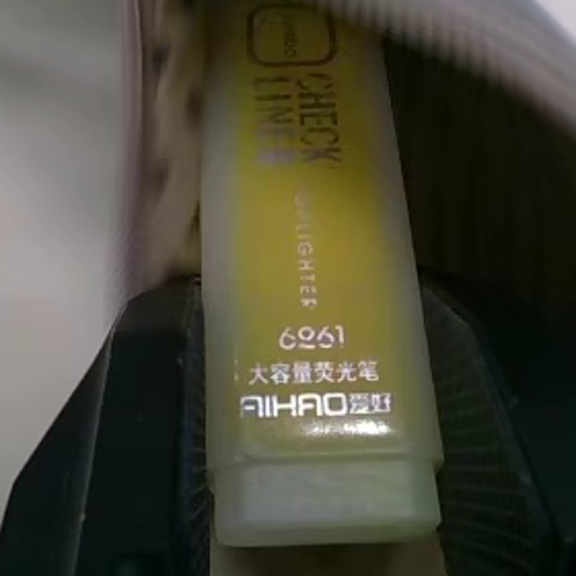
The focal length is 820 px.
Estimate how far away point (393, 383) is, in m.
0.081
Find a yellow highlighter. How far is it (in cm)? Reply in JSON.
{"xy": [307, 237], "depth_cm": 8.8}
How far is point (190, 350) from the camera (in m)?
0.081
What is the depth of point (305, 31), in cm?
9.9
